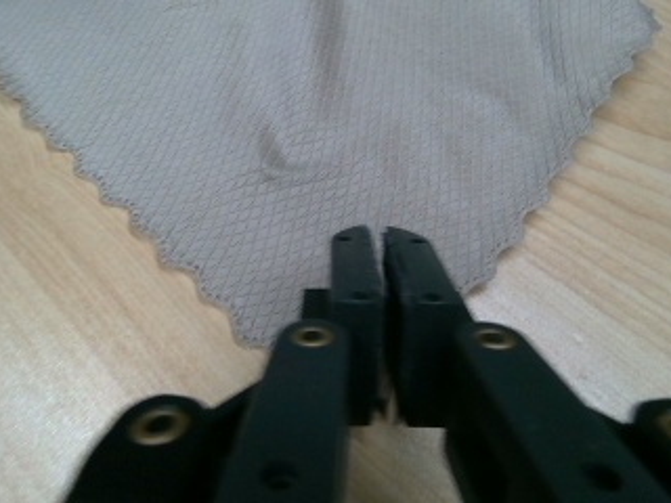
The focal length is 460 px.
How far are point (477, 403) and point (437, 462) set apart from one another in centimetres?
4.3

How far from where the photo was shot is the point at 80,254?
12.0 centimetres

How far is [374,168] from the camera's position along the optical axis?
4.68 inches

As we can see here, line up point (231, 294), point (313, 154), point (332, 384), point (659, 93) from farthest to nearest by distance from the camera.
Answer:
point (659, 93)
point (313, 154)
point (231, 294)
point (332, 384)

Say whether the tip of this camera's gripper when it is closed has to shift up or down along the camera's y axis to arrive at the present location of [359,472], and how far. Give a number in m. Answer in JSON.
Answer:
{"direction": "down", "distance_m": 0.039}

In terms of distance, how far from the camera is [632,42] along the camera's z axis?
0.152 metres

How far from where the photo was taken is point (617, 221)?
0.125m

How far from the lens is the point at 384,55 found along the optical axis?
14.7 cm

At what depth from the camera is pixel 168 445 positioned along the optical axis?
2.17 inches

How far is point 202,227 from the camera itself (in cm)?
11.4

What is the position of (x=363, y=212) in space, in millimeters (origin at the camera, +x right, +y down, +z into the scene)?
(7, -9, 112)

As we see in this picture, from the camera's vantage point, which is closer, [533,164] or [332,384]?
[332,384]

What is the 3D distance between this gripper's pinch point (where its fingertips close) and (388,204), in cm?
2.1

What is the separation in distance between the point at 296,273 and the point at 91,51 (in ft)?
0.383

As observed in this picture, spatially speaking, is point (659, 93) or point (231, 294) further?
point (659, 93)

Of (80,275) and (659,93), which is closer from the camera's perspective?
(80,275)

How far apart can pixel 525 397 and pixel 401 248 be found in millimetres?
42

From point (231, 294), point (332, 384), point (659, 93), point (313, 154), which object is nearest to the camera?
point (332, 384)

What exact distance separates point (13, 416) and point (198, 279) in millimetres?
50

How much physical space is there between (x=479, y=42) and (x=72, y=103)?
13.4 cm

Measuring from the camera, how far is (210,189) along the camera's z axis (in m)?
0.119

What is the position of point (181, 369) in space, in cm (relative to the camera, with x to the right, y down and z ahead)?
(-3.6, 2.8, 10.7)

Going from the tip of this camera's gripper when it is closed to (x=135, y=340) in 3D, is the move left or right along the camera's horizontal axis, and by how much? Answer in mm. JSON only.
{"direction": "left", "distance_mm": 58}

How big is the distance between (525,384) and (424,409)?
0.075 feet

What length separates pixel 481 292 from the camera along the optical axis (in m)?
0.114

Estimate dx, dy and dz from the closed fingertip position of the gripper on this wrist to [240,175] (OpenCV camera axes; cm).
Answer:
(-3.5, -2.9, 0.7)

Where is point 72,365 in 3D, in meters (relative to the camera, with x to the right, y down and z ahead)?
(-0.062, 0.027, 0.107)
